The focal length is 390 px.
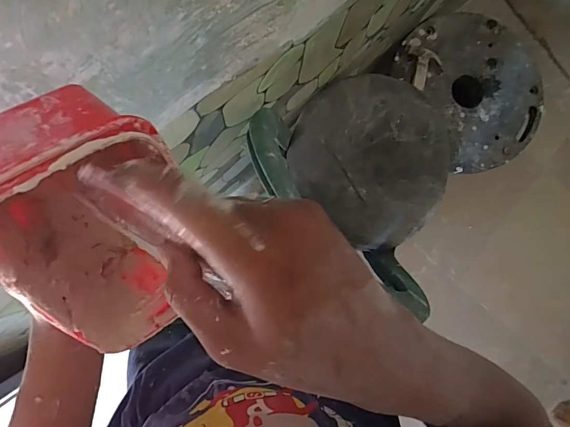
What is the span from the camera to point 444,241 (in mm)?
1515

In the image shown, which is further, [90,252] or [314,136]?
[314,136]

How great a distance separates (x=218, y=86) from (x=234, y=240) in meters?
0.37

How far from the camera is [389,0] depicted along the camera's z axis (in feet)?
2.31

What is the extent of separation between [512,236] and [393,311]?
160.8 cm

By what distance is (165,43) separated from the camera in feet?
1.06

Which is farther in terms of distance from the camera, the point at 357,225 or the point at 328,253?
the point at 357,225

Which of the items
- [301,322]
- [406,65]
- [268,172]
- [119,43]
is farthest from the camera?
[406,65]

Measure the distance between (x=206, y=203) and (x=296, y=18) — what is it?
0.39m

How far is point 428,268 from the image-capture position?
1512 mm

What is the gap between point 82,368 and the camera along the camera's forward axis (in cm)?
31.9

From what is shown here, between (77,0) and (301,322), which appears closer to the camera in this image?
(301,322)

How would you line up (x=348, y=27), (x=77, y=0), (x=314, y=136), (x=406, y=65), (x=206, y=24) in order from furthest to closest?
(x=406, y=65), (x=314, y=136), (x=348, y=27), (x=206, y=24), (x=77, y=0)

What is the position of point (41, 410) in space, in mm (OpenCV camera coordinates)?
(-186, 151, 297)

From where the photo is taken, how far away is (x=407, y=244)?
1.50 m

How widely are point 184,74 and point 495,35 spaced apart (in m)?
1.10

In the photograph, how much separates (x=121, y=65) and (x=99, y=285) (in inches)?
6.77

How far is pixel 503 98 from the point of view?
3.702 feet

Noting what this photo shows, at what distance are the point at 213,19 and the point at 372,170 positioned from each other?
60.2cm

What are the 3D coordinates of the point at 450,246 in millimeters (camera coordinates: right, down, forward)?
(638, 129, 1496)

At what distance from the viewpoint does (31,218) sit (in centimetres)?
26.5

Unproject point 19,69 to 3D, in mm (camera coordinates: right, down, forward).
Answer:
(-159, -87, 234)

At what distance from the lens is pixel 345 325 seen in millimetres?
173
